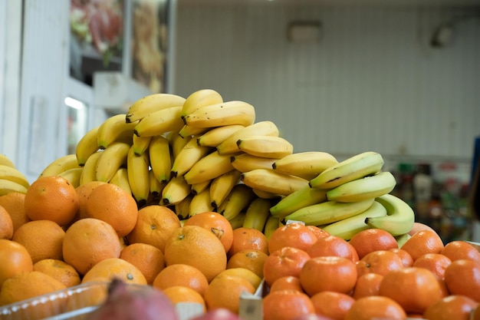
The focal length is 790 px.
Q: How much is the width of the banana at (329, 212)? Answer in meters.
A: 0.04
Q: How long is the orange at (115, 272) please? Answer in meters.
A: 0.08
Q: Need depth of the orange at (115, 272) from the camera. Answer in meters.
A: 1.05
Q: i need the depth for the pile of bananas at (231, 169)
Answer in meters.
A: 1.43
